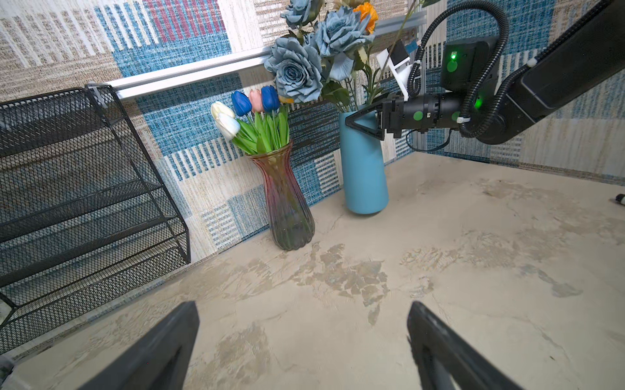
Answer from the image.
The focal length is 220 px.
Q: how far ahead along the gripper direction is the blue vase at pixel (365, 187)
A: 376mm
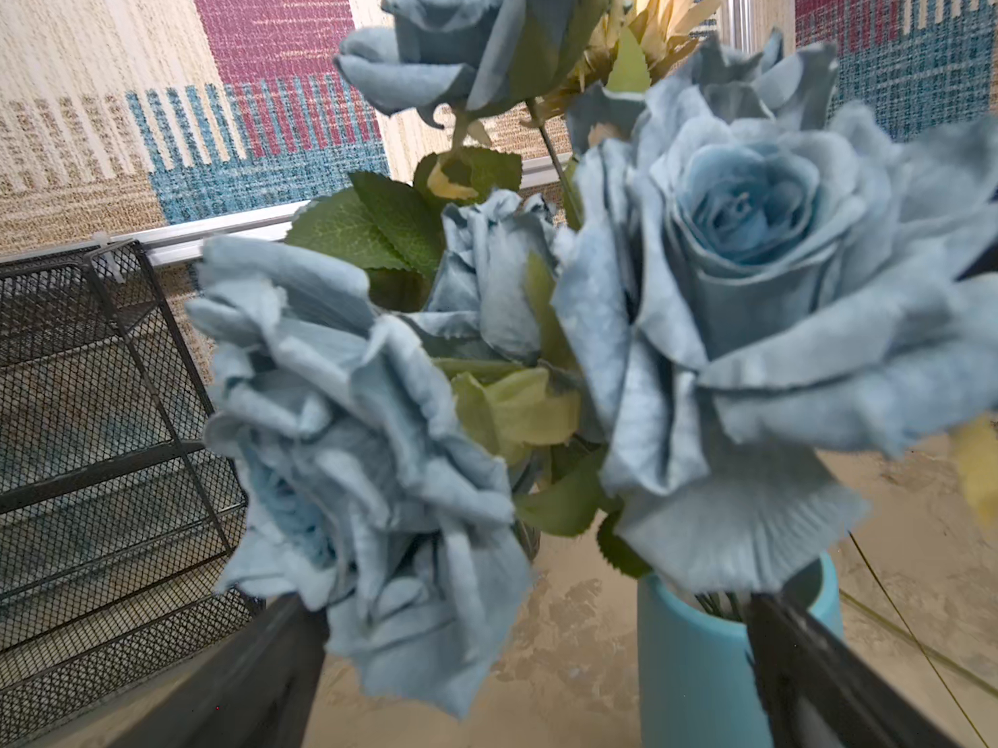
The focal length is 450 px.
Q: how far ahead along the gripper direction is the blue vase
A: 25mm
